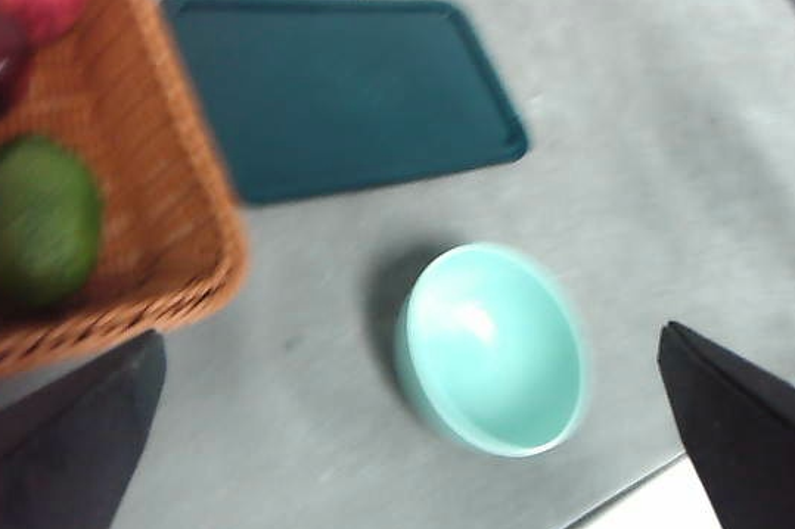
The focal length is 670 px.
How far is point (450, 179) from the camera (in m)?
0.492
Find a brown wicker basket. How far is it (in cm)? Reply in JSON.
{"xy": [176, 146], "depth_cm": 34.0}
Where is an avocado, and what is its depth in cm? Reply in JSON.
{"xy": [33, 220], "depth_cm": 28.8}
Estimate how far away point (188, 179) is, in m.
0.335
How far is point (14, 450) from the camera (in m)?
0.083
